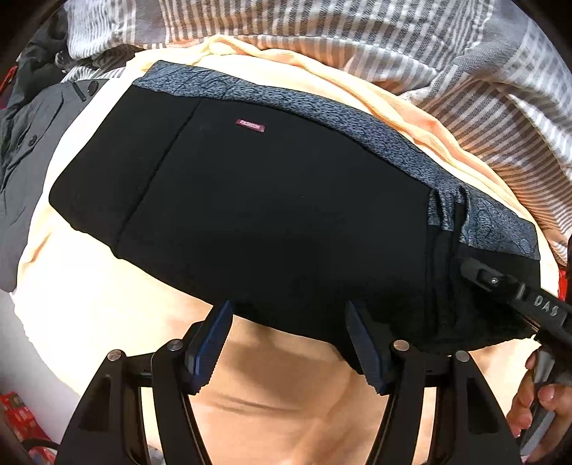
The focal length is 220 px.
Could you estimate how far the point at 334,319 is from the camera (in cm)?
15.9

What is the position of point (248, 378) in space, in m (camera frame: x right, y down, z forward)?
(-0.029, 0.105, 0.148)

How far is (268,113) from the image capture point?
6.12 inches

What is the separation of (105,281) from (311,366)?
0.190 meters

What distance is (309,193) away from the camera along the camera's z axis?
158 mm

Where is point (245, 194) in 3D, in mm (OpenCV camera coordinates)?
(-29, -34, 150)

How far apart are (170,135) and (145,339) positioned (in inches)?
6.61

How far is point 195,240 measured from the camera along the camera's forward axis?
146 millimetres

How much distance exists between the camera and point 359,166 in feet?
0.555

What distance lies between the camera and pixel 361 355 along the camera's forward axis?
0.083m

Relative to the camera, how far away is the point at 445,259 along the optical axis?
16.7 centimetres

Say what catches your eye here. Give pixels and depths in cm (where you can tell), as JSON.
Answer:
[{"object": "small red label", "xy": [251, 125], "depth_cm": 15.3}, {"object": "peach sheet", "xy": [107, 304], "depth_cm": 14.1}, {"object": "pants", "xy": [268, 215], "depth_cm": 15.2}, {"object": "speckled grey waistband", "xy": [322, 111], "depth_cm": 15.5}, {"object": "striped cloth", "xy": [465, 72]}]

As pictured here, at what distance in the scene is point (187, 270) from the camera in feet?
0.486

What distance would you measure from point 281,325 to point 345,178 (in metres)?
0.123

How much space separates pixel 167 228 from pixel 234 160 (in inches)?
2.74
